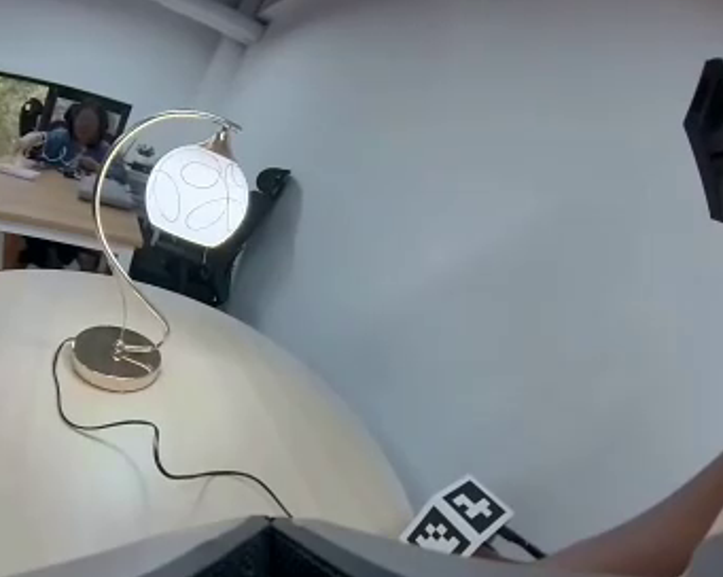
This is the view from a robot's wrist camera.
(1) dist the lamp at <198, 194> to the surface at <47, 518>? A rough figure will do. Don't use digits.
Solution: fifteen inches
(2) dist the surface at <276, 300> to the surface at <68, 385>? A rough figure will do. Don't use digits.
Solution: forty-nine inches
(3) dist the surface at <60, 331> to the surface at <386, 397>? A rough figure will do. Don't use digits.
Solution: thirty-six inches
(4) dist the surface at <340, 289> to the surface at <548, 266>? A rough figure will do. Don't use digits.
Solution: twenty-eight inches
(5) how far away is the lamp at <198, 194> from the camera in this shot
A rough figure will do. Don't use digits.
Solution: thirteen inches
